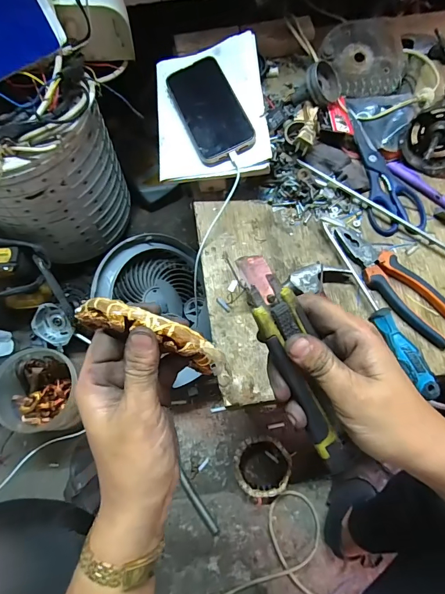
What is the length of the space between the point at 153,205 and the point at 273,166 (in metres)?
0.440

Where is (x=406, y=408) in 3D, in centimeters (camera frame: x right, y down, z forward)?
(10.5, 6.4, 20.9)

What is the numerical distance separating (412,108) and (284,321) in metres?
0.471

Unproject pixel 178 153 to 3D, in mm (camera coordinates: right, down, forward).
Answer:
(-62, -199, 508)

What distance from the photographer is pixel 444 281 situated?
475 millimetres

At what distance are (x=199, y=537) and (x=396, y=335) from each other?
1.731 feet

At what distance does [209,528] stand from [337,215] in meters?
0.587

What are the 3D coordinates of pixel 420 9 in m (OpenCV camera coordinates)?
(0.404, -0.588, 0.750)

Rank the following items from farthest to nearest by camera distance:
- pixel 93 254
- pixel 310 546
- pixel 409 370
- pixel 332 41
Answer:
pixel 93 254 → pixel 310 546 → pixel 332 41 → pixel 409 370

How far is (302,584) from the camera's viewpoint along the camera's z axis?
2.098 feet

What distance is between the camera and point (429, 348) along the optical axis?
1.470ft

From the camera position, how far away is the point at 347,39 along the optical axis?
0.578 metres

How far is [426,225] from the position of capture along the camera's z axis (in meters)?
0.498

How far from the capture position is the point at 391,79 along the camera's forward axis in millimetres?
566

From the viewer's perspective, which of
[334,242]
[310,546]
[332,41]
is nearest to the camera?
[334,242]

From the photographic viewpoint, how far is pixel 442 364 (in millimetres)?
440

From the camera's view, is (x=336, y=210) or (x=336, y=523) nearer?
(x=336, y=210)

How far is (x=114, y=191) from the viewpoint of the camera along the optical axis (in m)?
0.731

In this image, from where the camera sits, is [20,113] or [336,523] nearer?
[20,113]

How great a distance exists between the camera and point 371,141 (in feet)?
1.742

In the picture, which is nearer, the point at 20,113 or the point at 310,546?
the point at 20,113

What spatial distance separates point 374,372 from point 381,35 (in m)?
0.603

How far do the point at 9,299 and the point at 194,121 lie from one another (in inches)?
21.93
